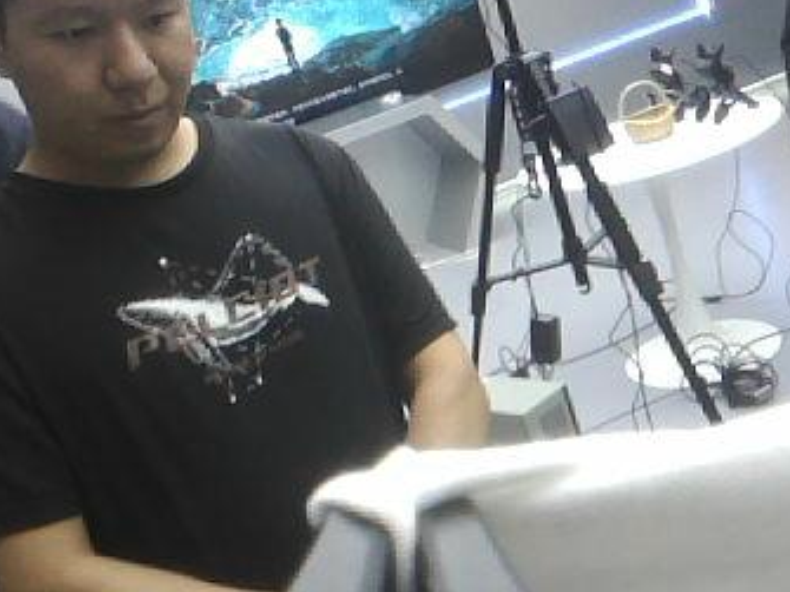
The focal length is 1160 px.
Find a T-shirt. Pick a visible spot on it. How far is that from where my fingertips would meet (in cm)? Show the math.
Where the fingertips would meet: at (409, 578), depth ≈ 12.0 cm
T-shirt: at (154, 364), depth ≈ 82.8 cm
Forward = object depth - fingertip depth = 82.8 - 12.0 = 70.8 cm
Right of the fingertips ≈ -17.2 cm
Down from the fingertips ≈ 3.4 cm
Total distance = √(forward² + right² + down²) = √(70.8² + (-17.2)² + 3.4²) = 72.9 cm
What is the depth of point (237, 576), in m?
0.861
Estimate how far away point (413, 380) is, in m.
1.001
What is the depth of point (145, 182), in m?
0.844
